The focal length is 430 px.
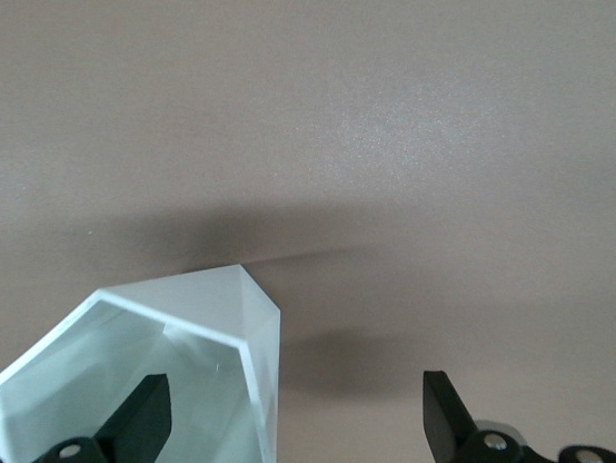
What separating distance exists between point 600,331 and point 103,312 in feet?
0.80

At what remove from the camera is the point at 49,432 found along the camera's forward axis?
0.15 metres

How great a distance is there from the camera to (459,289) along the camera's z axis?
21.6 centimetres

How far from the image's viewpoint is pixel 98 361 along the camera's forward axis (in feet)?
0.61

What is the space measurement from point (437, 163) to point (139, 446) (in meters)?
0.17

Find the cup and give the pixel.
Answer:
(216, 340)

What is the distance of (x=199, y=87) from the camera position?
21.3cm

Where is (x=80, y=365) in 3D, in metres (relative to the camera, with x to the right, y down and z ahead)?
(-0.092, 0.055, 0.179)

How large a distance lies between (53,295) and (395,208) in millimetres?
183

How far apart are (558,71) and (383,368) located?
0.564ft

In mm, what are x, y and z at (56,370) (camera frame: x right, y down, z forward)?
(-97, 53, 169)

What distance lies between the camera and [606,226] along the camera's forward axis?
0.683ft

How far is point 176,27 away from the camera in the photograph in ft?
0.69

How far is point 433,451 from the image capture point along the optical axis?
0.440 ft

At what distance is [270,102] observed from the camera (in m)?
0.21
